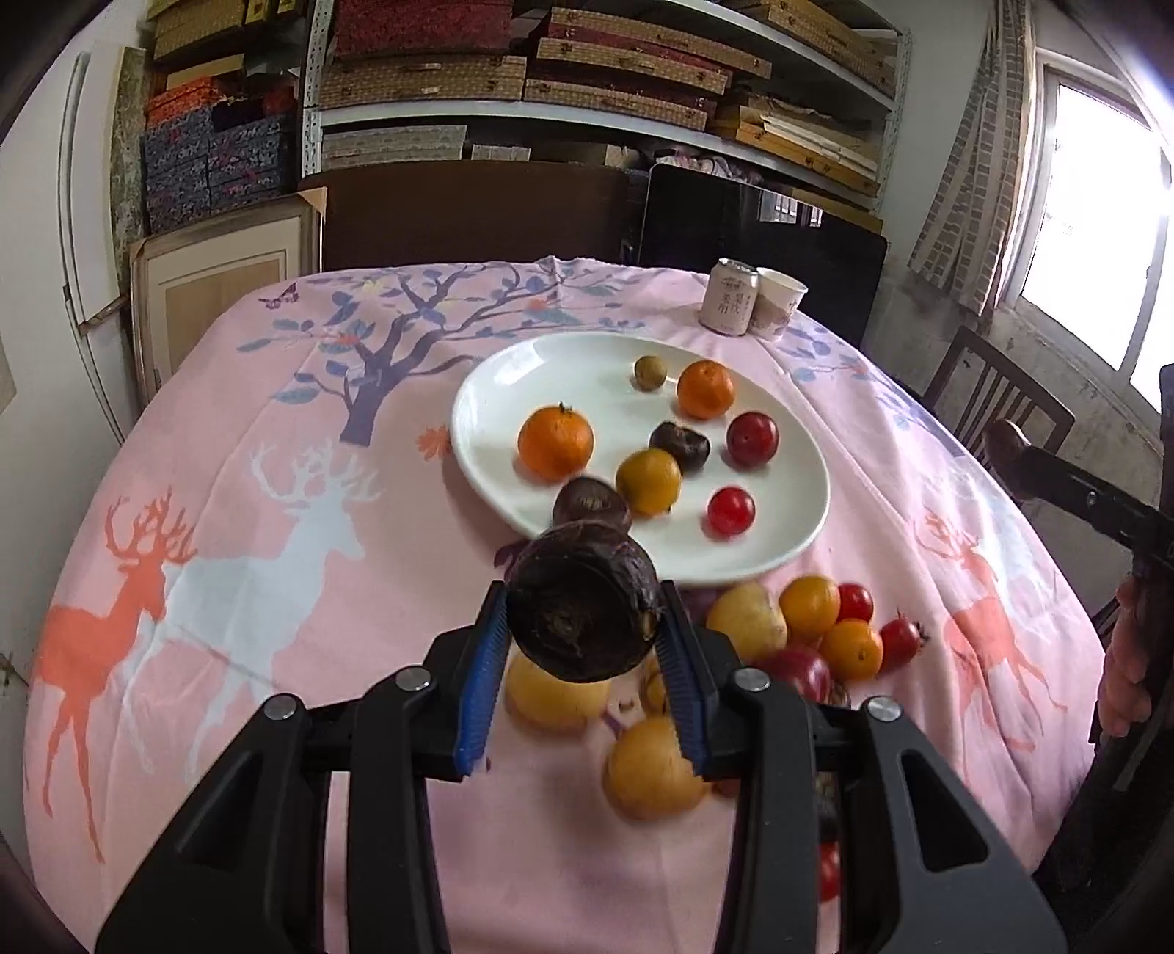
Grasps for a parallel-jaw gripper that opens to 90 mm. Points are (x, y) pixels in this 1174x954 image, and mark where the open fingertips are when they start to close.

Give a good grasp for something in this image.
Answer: [[690, 503], [762, 541]]

